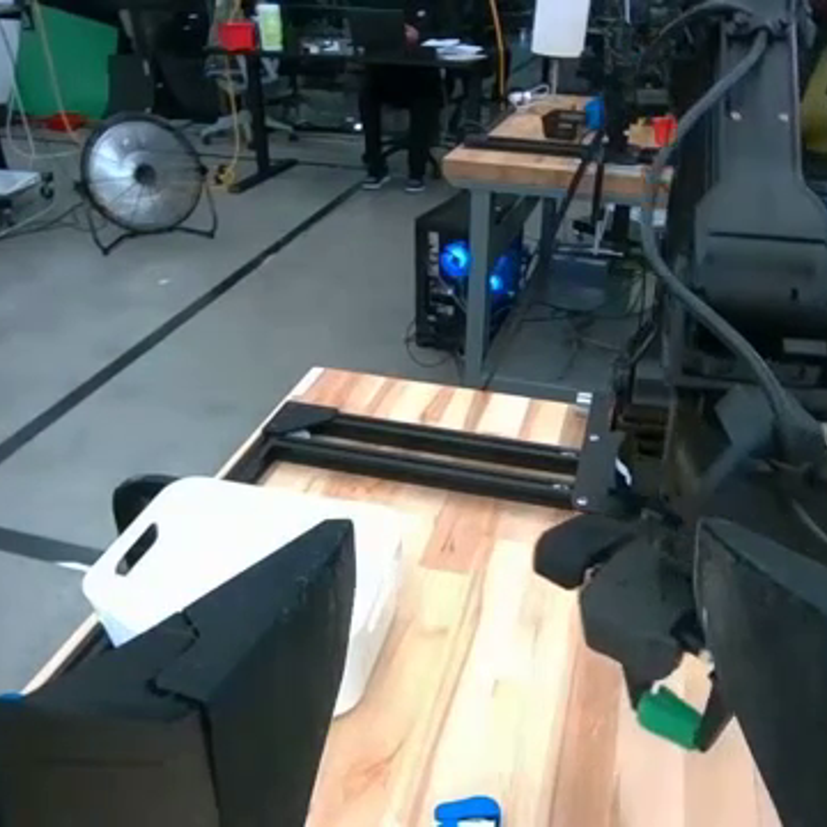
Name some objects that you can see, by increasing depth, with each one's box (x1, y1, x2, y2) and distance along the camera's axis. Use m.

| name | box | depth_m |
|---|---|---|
| white plastic bin | [83, 478, 404, 714] | 0.584 |
| wooden workbench | [441, 96, 655, 204] | 1.832 |
| blue object | [439, 241, 471, 280] | 2.517 |
| black computer tower | [411, 193, 535, 354] | 2.548 |
| black fan | [78, 113, 218, 255] | 3.518 |

